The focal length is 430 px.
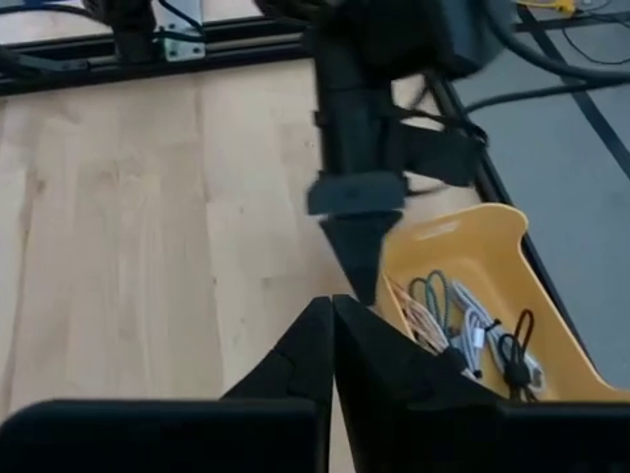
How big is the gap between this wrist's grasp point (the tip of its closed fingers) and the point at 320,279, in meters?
0.32

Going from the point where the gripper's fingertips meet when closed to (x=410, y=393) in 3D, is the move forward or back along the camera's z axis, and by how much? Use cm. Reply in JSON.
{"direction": "back", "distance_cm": 5.0}

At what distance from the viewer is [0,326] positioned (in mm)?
380

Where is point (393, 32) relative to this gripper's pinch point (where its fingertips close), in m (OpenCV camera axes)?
(0.041, -0.138, 0.142)

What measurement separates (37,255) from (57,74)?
0.25 meters

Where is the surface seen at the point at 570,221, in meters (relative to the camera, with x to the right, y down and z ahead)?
(0.854, -0.050, 1.477)

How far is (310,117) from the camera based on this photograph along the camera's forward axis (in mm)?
527

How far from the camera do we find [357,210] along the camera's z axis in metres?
0.25

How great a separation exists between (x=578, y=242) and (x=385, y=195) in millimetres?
1448

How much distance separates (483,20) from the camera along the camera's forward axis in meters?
0.24

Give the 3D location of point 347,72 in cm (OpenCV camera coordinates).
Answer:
(2.1, -11.0, 29.0)

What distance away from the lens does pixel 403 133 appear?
0.30m

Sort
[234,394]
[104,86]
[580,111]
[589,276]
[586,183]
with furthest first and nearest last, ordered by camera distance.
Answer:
[580,111]
[586,183]
[589,276]
[104,86]
[234,394]

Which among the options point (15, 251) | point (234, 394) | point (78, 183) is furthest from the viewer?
point (78, 183)

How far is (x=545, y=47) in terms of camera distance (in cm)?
193.3

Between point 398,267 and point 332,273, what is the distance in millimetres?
64

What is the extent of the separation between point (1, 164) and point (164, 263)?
0.794 feet

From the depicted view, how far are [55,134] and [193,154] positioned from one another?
17.3 centimetres

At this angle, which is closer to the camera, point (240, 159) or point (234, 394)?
point (234, 394)

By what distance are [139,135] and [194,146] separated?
70 mm

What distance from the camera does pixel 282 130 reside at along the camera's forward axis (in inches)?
20.23

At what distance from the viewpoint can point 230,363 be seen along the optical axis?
0.38 m

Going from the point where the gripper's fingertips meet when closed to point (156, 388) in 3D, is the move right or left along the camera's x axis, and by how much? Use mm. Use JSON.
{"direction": "left", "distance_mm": 144}

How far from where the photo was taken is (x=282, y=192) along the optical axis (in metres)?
0.47

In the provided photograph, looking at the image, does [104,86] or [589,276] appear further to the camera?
[589,276]

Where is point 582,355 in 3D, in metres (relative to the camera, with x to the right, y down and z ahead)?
(0.213, 0.095, 0.351)
